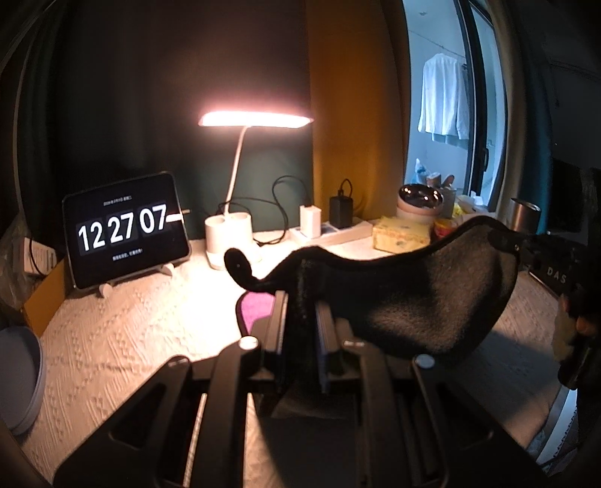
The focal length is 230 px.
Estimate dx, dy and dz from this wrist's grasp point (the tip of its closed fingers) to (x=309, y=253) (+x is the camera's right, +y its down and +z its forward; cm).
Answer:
(0.7, -2.9, 0.3)

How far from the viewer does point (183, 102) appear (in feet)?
1.149

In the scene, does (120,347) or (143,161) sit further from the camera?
(143,161)

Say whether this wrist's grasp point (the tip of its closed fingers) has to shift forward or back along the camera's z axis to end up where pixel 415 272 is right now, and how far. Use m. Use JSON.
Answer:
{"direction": "forward", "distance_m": 0.035}

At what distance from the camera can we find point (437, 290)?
0.507ft

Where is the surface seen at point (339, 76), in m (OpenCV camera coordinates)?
(0.093, -0.374, 0.415)

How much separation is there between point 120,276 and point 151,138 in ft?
0.905

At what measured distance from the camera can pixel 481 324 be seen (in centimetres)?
12.8

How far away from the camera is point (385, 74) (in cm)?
40.3

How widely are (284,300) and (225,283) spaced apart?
279 mm

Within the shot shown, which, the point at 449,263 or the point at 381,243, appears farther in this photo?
the point at 381,243

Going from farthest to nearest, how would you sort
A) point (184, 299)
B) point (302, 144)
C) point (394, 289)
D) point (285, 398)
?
point (302, 144)
point (184, 299)
point (394, 289)
point (285, 398)

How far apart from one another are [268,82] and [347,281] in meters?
0.432

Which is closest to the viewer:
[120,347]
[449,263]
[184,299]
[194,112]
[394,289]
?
[394,289]

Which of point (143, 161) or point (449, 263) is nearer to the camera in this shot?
point (449, 263)

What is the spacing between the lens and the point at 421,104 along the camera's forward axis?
5.356 feet

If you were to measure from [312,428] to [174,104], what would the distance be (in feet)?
1.781

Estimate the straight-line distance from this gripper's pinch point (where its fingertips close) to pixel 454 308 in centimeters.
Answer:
12.1

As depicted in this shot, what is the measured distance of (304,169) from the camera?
1.633 ft

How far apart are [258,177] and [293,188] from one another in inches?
3.25

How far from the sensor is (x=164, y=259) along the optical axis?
0.377 metres

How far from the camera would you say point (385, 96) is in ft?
1.414

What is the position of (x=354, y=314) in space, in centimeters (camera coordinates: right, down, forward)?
(3.5, 4.5, 13.7)

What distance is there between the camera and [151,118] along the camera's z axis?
0.341 m

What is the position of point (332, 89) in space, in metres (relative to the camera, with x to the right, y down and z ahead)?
(0.076, -0.342, 0.429)

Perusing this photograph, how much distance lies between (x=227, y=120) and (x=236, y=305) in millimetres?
251

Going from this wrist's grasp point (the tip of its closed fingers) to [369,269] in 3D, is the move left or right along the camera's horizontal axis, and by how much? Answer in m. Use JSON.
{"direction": "right", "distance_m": 0.050}
